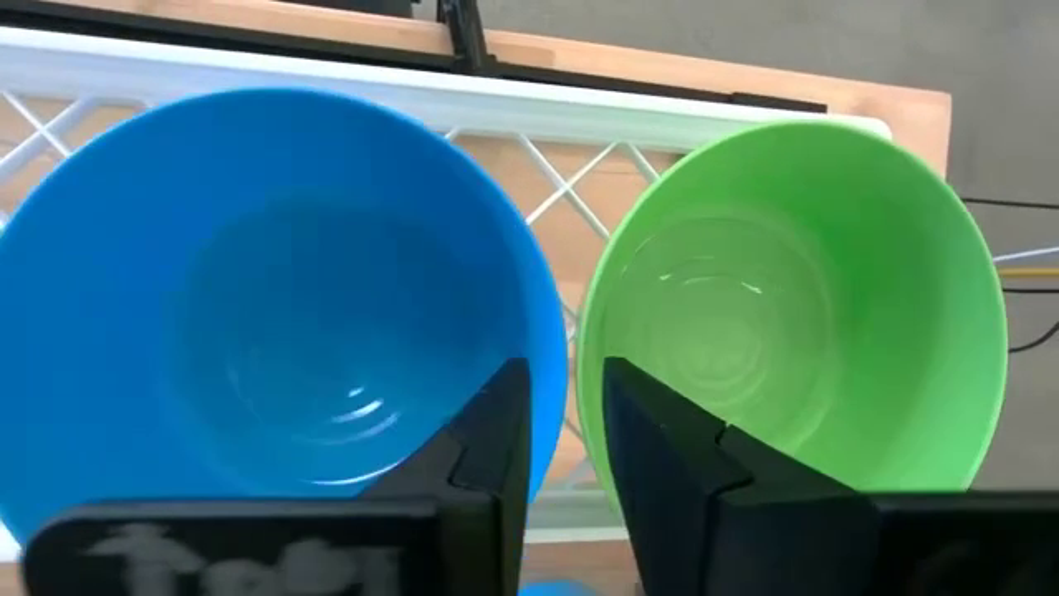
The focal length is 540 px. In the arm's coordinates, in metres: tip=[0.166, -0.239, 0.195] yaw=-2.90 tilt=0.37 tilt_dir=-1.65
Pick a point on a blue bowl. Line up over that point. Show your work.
Blue bowl: pixel (277, 282)
Spot straight below the gripper: (568, 377)
Error right in the image ≈ -0.073 m
Error up in the image ≈ 0.022 m
Image right, in the arm's axes = (cos(yaw), sin(yaw)) = (cos(-2.90), sin(-2.90)) = (-0.971, -0.239)
Image up, in the arm's axes = (-sin(yaw), cos(yaw)) = (0.239, -0.971)
Move = error right × image right + error up × image up = -0.073 × (-0.971, -0.239) + 0.022 × (0.239, -0.971) = (0.076, -0.004) m
Goal = tip + move = (0.166, -0.239) + (0.076, -0.004) = (0.242, -0.243) m
Length of the move = √(0.076² + (-0.004)²) = 0.076 m
Lined up to begin with (within 0.02 m)? 0.076 ≥ 0.02, so no
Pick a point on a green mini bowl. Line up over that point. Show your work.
Green mini bowl: pixel (796, 287)
Spot straight below the gripper: (568, 377)
Error right in the image ≈ 0.079 m
Error up in the image ≈ 0.022 m
Image right, in the arm's axes = (cos(yaw), sin(yaw)) = (cos(-2.90), sin(-2.90)) = (-0.971, -0.239)
Image up, in the arm's axes = (-sin(yaw), cos(yaw)) = (0.239, -0.971)
Move = error right × image right + error up × image up = 0.079 × (-0.971, -0.239) + 0.022 × (0.239, -0.971) = (-0.071, -0.040) m
Goal = tip + move = (0.166, -0.239) + (-0.071, -0.040) = (0.095, -0.279) m
Length of the move = √((-0.071)² + (-0.040)²) = 0.081 m
Lined up to begin with (within 0.02 m)? 0.081 ≥ 0.02, so no
